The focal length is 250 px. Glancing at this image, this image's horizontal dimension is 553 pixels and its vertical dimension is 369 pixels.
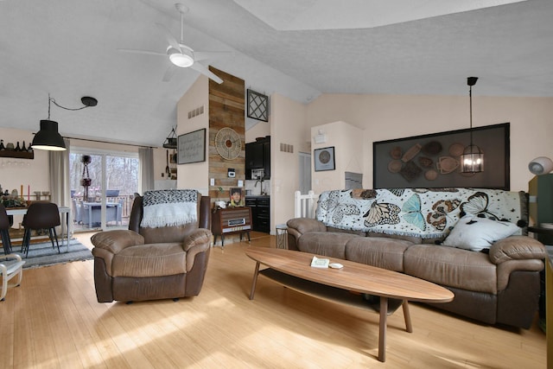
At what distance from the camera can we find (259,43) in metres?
3.35

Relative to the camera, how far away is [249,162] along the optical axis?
6.30m

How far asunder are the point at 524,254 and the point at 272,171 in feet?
13.5

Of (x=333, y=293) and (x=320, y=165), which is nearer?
(x=333, y=293)

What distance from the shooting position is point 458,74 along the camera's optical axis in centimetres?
305

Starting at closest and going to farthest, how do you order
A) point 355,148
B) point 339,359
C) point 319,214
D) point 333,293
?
point 339,359
point 333,293
point 319,214
point 355,148

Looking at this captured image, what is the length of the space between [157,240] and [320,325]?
1.80m

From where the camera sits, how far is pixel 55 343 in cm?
161

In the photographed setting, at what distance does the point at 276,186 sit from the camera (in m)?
5.31

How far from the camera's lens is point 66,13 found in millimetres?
2961

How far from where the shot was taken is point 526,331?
175cm

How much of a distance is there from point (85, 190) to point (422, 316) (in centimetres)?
695

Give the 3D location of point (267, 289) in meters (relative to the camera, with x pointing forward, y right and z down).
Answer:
(2.48, -0.09, 1.04)

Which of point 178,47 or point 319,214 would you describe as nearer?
point 178,47

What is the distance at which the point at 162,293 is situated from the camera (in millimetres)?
2135

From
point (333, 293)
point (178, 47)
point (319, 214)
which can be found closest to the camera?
point (333, 293)

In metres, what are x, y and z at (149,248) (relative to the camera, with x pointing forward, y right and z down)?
(2.20, -1.12, 0.56)

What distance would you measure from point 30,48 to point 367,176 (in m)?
5.72

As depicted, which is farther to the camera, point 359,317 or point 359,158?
point 359,158

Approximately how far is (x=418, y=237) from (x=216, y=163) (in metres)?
3.33

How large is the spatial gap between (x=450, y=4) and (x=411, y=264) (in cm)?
187

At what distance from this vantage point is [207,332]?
5.72ft

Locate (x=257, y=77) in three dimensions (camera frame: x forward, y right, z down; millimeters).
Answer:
(4832, -376, -2071)
